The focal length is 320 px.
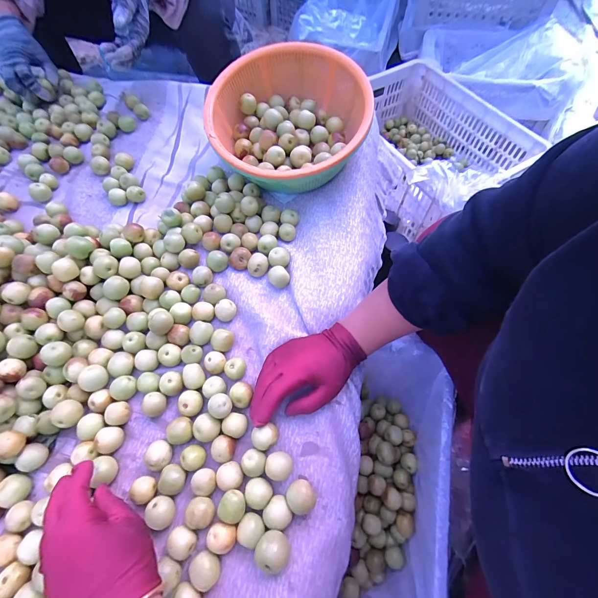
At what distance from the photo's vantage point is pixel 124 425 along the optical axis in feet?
1.30

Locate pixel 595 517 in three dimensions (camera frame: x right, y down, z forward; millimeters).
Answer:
(168, 124, 180)

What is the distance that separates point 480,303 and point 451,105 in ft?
3.10

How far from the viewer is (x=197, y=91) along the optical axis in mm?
655

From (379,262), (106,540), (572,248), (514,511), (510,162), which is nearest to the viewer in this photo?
(572,248)

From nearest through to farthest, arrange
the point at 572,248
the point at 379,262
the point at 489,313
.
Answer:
the point at 572,248 < the point at 489,313 < the point at 379,262

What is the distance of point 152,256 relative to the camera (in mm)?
498

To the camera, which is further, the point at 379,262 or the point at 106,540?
the point at 379,262

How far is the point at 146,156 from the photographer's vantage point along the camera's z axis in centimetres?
62.1

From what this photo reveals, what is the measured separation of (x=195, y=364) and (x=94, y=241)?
0.25 meters

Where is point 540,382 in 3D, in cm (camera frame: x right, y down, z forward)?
(14.9, 5.2, 19.7)

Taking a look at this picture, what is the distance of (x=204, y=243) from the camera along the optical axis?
498 mm

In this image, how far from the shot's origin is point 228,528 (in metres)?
0.33

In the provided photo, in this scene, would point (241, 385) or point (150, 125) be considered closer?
point (241, 385)

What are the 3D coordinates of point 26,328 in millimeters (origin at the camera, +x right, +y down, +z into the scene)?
(-362, 39, 423)

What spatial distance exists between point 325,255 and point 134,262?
0.917 ft

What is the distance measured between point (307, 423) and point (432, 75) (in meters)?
1.16

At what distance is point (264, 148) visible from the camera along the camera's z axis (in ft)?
1.80

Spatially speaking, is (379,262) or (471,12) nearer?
(379,262)

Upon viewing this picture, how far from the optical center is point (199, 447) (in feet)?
1.23

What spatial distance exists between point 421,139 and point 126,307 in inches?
41.05

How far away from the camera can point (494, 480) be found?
222mm

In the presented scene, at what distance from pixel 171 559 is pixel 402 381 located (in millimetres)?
440
